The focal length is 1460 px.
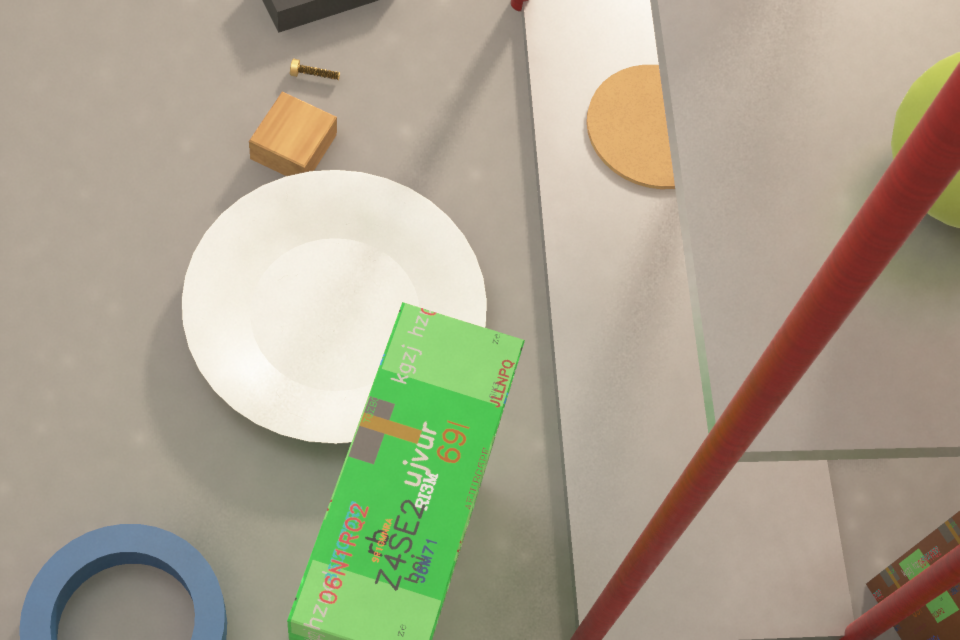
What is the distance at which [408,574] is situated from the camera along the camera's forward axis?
62.1 centimetres

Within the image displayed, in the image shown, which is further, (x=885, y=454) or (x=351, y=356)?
(x=351, y=356)

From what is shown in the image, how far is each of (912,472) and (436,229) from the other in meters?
0.33

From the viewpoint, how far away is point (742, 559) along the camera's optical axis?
0.84 meters

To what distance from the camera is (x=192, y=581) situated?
794mm

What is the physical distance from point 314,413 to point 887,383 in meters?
0.40

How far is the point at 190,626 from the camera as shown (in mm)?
807

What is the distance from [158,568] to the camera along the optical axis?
819 mm

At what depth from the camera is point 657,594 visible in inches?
32.65

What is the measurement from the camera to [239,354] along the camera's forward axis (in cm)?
86.8

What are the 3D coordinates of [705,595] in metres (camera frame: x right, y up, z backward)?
(0.129, -0.157, -0.832)

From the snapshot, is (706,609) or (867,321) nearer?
(867,321)

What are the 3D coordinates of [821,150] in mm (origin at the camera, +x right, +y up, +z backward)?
(138, 69, -590)

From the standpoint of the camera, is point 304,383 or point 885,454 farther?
point 304,383

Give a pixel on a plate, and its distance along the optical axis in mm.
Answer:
[319, 295], 897 mm

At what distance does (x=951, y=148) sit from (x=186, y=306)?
60.6 cm

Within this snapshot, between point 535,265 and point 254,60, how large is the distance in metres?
0.24

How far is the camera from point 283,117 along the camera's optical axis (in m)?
0.93

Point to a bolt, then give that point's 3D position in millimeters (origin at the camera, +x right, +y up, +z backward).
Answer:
[312, 71], at (-111, 164, -962)
